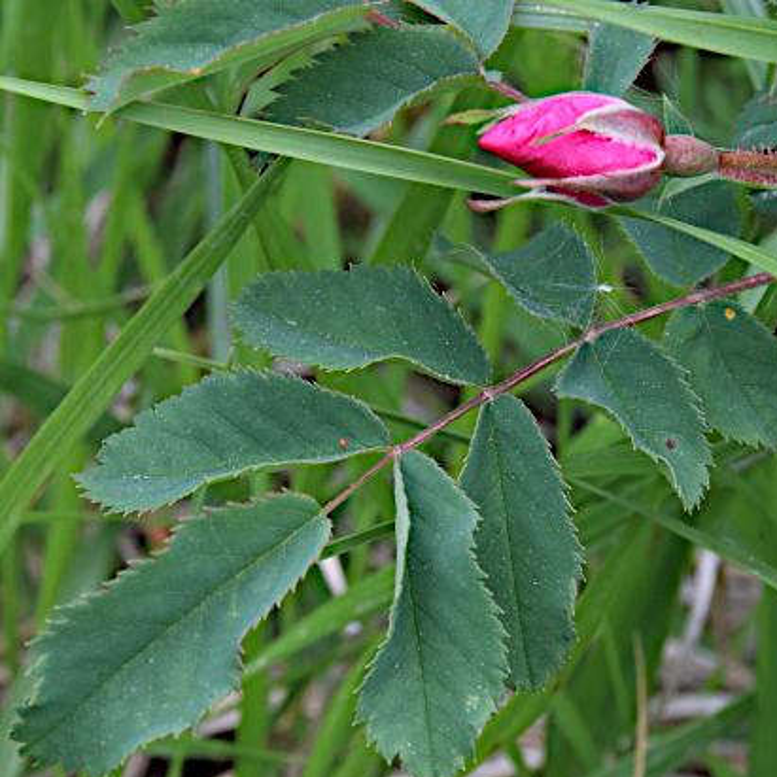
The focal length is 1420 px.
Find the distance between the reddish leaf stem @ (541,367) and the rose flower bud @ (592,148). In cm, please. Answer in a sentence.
The distance of the reddish leaf stem @ (541,367) from the rose flower bud @ (592,148) is about 2.8 cm.
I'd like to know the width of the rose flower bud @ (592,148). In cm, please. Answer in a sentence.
The breadth of the rose flower bud @ (592,148) is about 1.0 cm.
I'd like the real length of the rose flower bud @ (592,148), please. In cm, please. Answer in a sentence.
End to end, the rose flower bud @ (592,148) spans about 2.2 cm.
